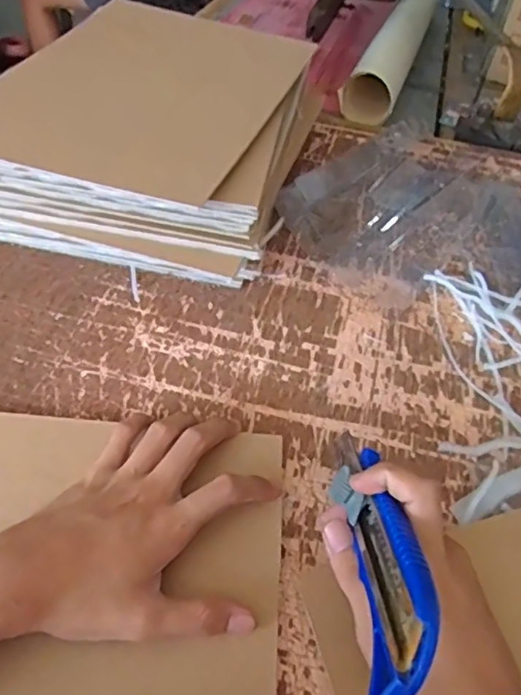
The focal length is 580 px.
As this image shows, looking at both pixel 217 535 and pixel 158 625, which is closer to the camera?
pixel 158 625

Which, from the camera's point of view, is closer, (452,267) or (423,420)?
(423,420)

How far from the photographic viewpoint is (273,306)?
1.618ft

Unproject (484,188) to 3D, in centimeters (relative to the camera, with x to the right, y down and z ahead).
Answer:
(25.4, -18.1, 65.5)

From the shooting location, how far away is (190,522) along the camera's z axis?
329 millimetres

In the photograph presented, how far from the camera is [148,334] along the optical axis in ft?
1.511

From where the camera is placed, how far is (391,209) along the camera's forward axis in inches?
23.93

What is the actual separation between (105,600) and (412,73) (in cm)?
90.2

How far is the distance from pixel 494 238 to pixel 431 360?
195 mm

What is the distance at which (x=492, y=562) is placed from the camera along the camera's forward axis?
1.157 ft

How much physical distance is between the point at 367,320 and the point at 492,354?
106mm

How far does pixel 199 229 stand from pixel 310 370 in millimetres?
138

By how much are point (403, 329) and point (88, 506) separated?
0.293 metres

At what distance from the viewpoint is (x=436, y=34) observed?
1.081m

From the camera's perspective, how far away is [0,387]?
1.361 feet

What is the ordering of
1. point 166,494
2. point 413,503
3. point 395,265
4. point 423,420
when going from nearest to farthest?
1. point 413,503
2. point 166,494
3. point 423,420
4. point 395,265

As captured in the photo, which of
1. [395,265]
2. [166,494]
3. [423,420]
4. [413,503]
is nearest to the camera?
[413,503]

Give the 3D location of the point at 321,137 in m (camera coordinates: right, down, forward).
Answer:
(0.075, -0.257, 0.706)

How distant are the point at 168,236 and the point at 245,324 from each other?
94 millimetres

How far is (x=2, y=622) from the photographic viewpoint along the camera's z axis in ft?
0.931

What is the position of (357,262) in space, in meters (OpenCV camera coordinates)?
(0.091, -0.080, 0.544)

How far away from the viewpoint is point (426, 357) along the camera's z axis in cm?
47.1

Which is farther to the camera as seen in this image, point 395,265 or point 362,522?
point 395,265
